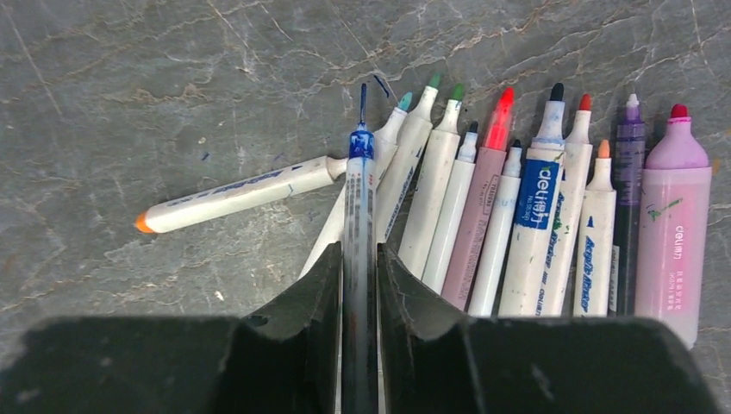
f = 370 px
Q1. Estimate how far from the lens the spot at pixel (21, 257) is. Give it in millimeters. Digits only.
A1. 186

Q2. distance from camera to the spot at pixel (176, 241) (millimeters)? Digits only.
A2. 178

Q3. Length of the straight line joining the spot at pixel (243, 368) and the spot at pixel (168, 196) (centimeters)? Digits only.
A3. 15.9

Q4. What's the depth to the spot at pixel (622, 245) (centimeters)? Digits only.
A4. 15.6

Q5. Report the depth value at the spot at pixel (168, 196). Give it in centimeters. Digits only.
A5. 17.5

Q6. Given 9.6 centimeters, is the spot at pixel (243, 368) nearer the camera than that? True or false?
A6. True.

